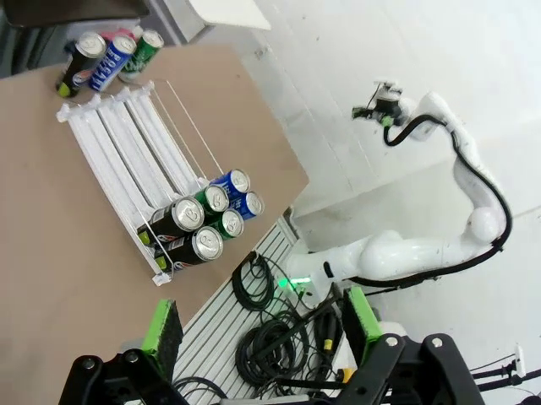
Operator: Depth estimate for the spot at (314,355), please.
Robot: 1.042 m from the camera.
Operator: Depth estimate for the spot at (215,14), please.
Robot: 1.013 m from the camera.
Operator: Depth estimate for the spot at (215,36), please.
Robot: 1.980 m from the camera.
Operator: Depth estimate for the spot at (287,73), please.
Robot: 1.897 m from the camera.
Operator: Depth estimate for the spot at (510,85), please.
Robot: 1.275 m from the camera.
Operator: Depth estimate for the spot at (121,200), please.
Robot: 0.521 m from the camera.
